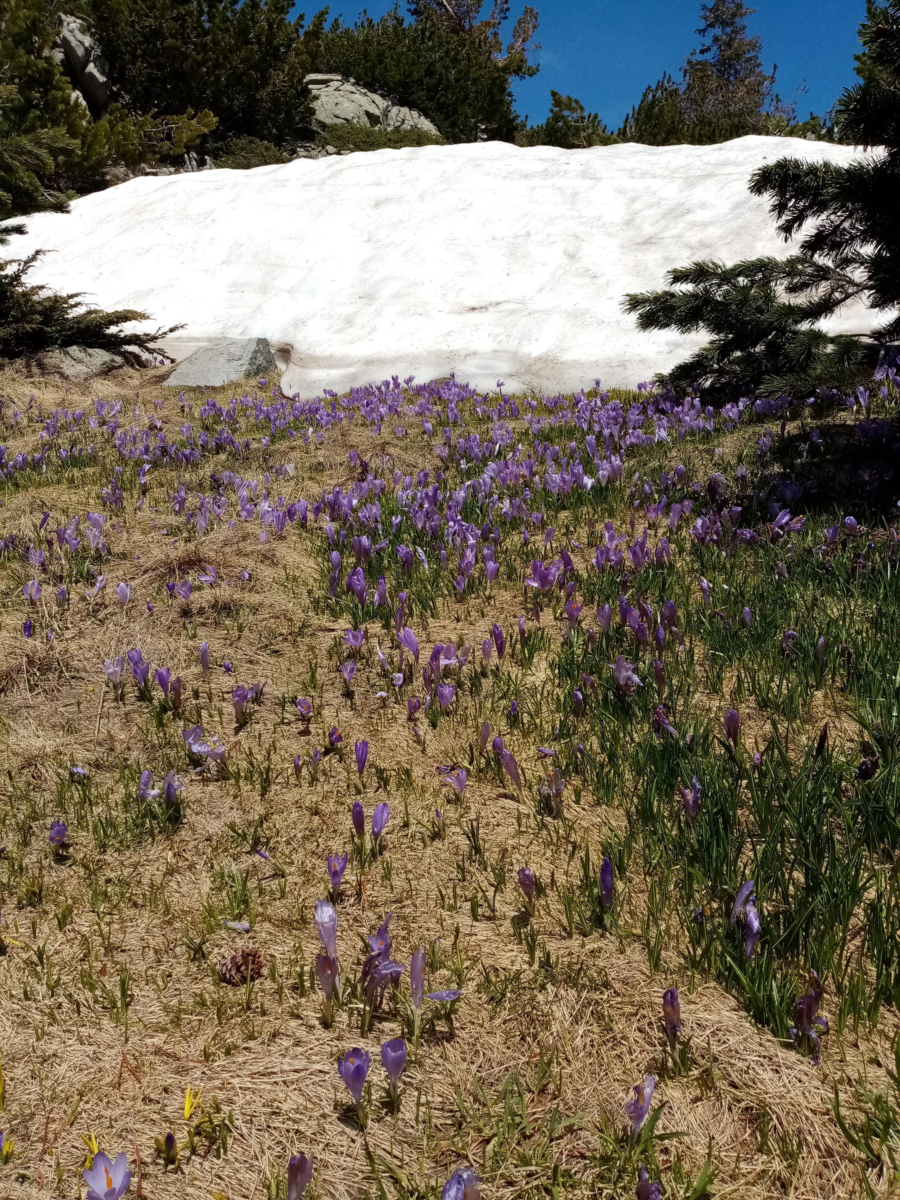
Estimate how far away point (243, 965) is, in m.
2.189
